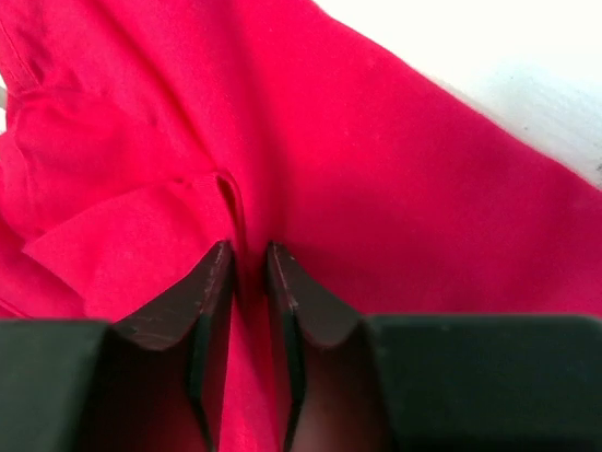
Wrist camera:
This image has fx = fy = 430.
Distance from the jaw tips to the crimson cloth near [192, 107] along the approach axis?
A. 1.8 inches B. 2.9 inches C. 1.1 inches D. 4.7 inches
C.

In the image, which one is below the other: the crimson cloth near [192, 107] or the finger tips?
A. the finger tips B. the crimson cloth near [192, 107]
A.

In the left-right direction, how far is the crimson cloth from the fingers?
0.7 inches to the left

